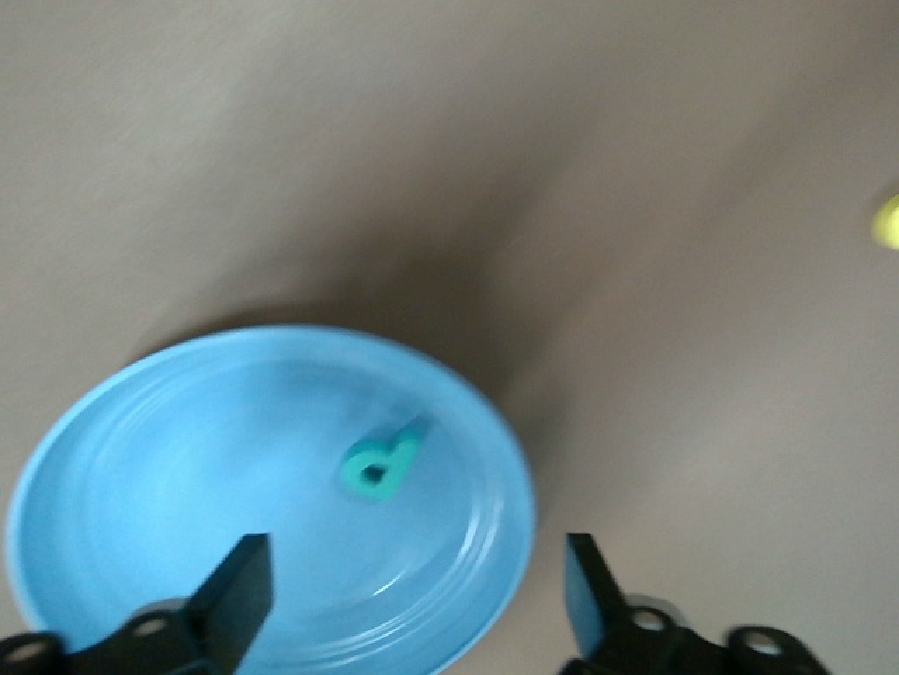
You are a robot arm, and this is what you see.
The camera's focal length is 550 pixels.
Could you work out how far sideways the hand has to go to line up with the blue plate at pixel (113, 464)? Answer in a sentence. Answer: That's 11.8 cm to the left.
The blue plate: still ahead of the fingertips after they advance 6 cm in the direction they face? Return a boolean. Answer: false
how far is the blue plate off the gripper line vertically in the hand cam
Answer in a sentence. Answer: Go 1.3 cm up.
